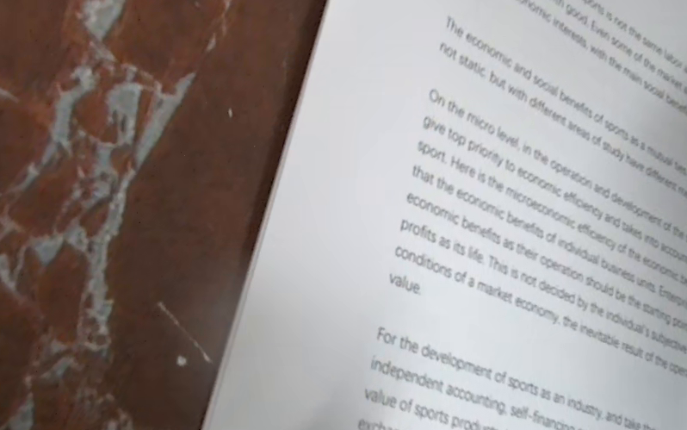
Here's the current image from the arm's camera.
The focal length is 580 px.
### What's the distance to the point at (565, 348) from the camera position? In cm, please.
16.3 centimetres.

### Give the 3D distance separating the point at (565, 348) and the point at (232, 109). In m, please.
0.107 metres.

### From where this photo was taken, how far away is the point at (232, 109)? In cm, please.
12.5 centimetres.

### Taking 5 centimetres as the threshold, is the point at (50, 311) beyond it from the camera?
Yes.

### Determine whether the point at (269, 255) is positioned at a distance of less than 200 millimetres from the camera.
Yes.

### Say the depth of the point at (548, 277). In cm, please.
16.4 centimetres.

